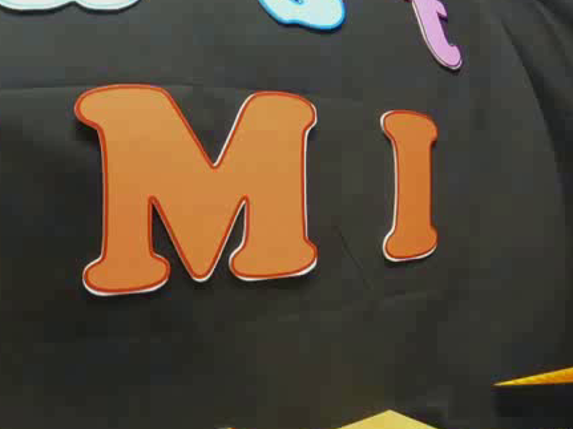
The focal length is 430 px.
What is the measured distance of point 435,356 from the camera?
80.6 cm

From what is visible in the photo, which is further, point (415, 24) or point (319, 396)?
point (415, 24)

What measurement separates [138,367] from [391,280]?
46.5 cm

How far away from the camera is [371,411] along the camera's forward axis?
0.770 m

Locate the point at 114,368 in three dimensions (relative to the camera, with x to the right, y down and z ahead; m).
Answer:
(-0.233, 0.253, 0.535)

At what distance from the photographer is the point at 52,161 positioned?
1.632 feet

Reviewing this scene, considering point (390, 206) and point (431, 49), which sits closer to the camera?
point (390, 206)

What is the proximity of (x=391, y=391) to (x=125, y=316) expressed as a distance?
0.571 metres

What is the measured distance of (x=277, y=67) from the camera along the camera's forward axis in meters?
0.677

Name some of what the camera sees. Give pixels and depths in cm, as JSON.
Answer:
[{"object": "black cloth wall", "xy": [108, 353], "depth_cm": 53.0}]

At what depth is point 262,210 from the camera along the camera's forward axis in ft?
2.081

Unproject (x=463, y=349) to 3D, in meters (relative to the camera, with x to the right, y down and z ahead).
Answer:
(0.423, 0.306, 0.855)

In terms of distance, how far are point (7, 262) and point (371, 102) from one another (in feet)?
2.233

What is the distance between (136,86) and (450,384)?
885mm

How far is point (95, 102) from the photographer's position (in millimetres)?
527

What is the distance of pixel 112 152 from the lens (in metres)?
0.534

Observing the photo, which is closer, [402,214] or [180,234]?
[180,234]

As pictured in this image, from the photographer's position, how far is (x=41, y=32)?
1.639 feet
